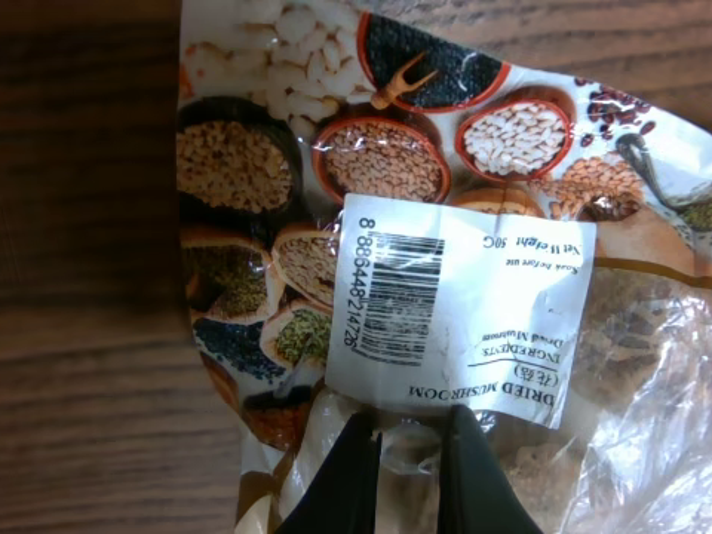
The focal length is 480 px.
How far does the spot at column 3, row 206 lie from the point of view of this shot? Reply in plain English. Maybe 8.8 cm.
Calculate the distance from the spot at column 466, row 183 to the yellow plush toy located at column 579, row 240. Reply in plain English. I can't see the yellow plush toy here.
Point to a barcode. column 396, row 291
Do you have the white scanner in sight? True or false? False.
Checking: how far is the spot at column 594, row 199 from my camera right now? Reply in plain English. About 8.2 cm from the camera.
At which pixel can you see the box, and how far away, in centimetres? I can't tell, because I don't see any box.
